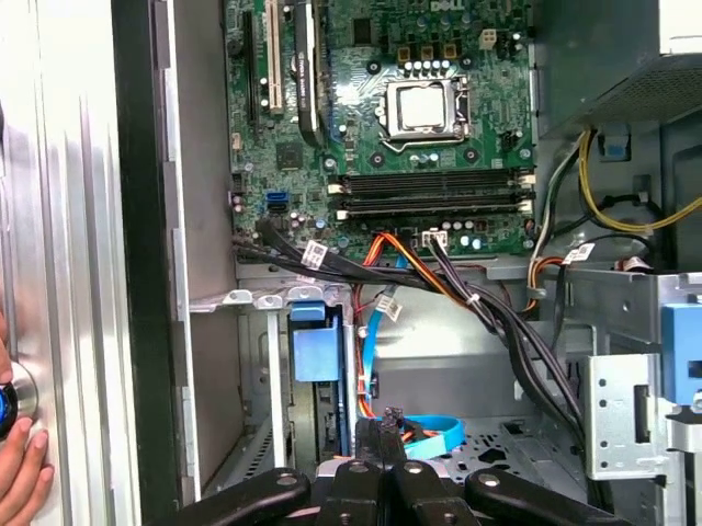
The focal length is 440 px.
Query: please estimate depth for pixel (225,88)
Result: 357 millimetres.
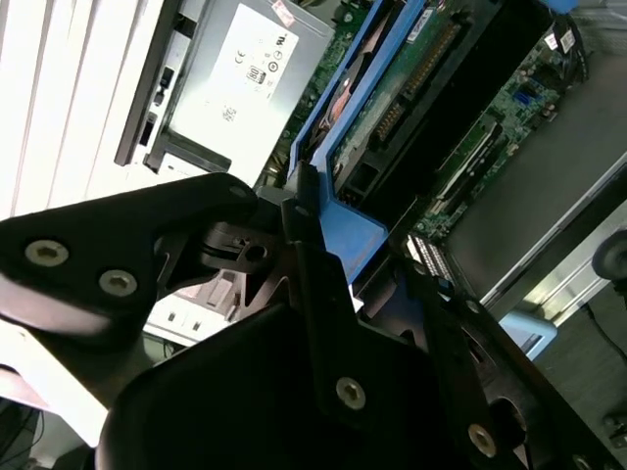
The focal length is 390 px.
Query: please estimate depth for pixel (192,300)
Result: 559 millimetres.
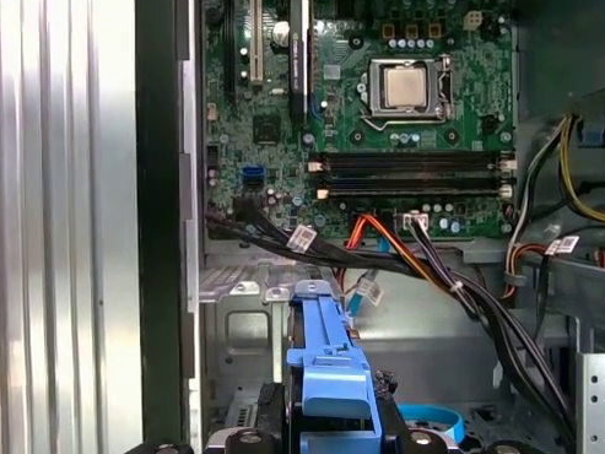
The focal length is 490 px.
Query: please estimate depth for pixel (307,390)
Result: 128 millimetres.
